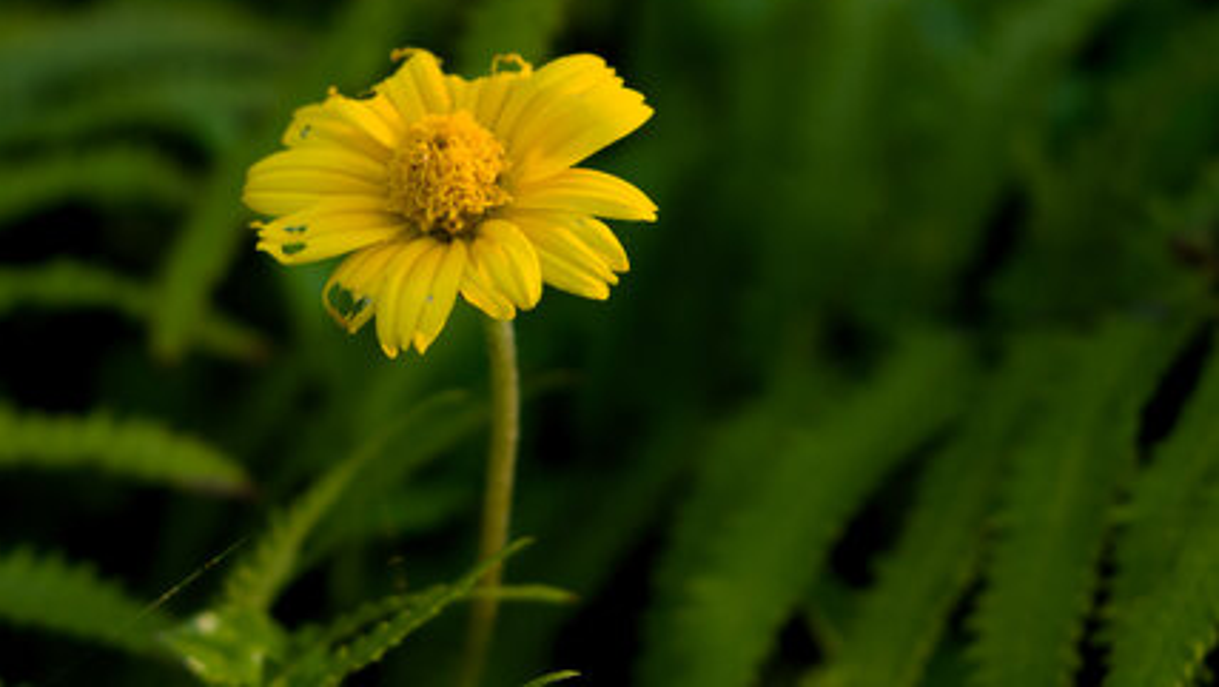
Straight-line distance, the yellow petal seen at (328, 232) to the yellow flower seen at (454, 192)? Answer: 0.8 cm
Give me a length estimate for the yellow flower. Answer: 2.5 cm
